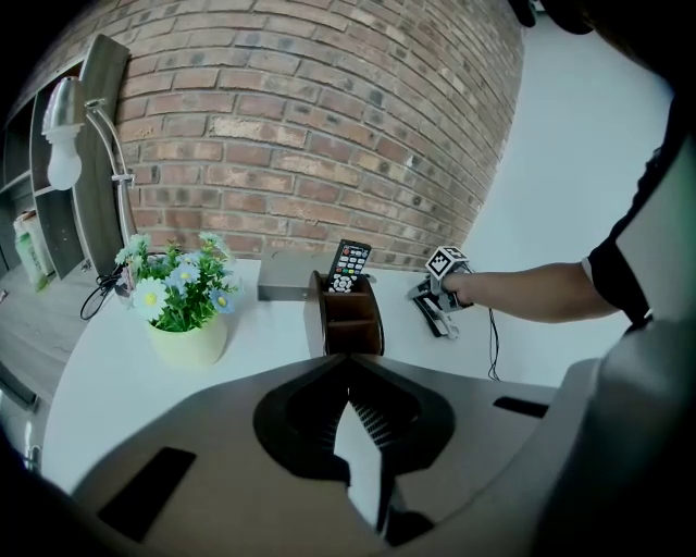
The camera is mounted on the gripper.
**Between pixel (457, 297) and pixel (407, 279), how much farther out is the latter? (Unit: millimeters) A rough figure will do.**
295mm

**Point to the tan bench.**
no tan bench in view

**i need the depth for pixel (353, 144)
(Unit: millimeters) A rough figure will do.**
366mm

